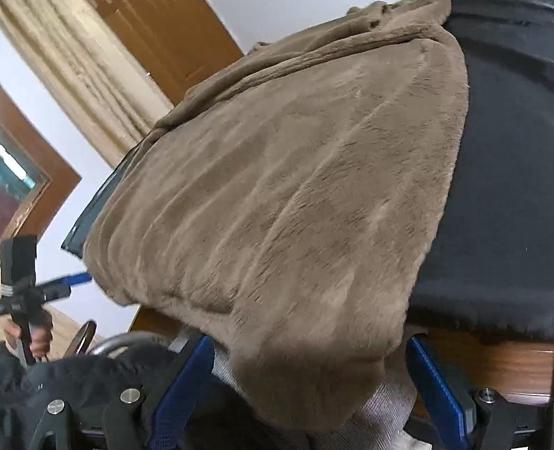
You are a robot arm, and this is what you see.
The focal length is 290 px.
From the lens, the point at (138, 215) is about 237 millimetres away.
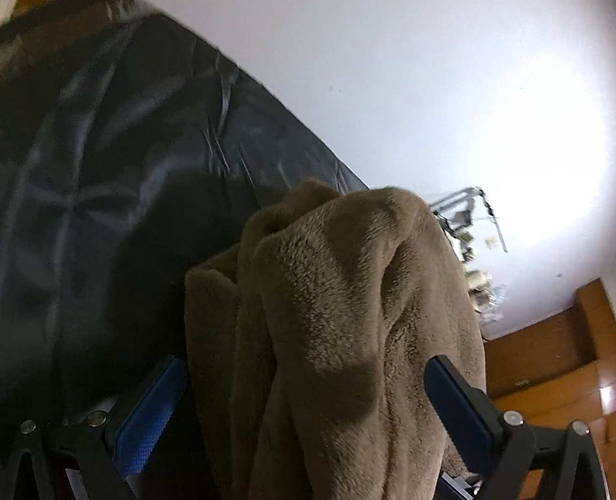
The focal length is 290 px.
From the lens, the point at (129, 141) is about 155 millimetres away.
